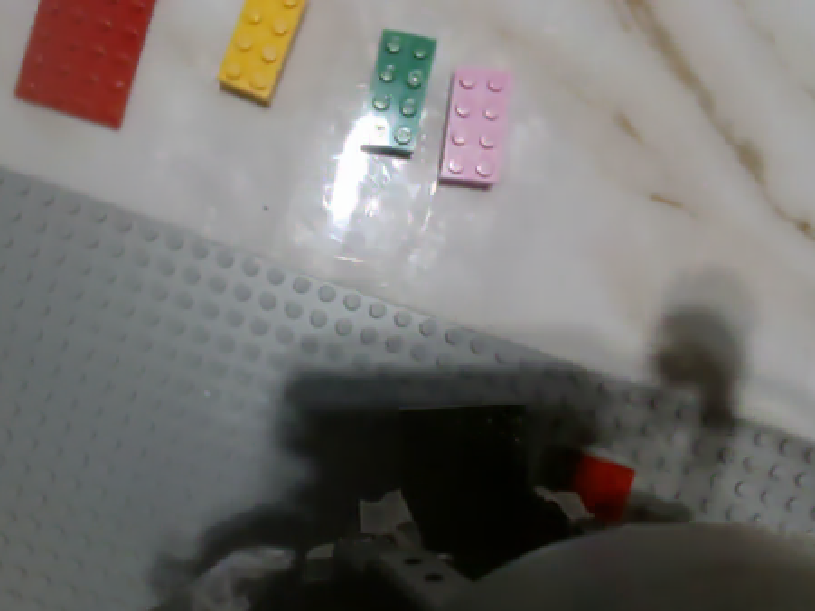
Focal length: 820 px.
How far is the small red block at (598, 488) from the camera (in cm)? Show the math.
Real size ≈ 1.5 cm
Edge pixels: (574, 480), (627, 498)
Size in the image = √((627 - 574)² + (498 - 480)²) = 56 px
Depth = focal length · real size / size in the image = 820 · 1.5 / 56 = 22.0 cm
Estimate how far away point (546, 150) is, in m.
0.242
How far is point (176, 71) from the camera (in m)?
0.242
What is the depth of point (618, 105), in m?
0.241
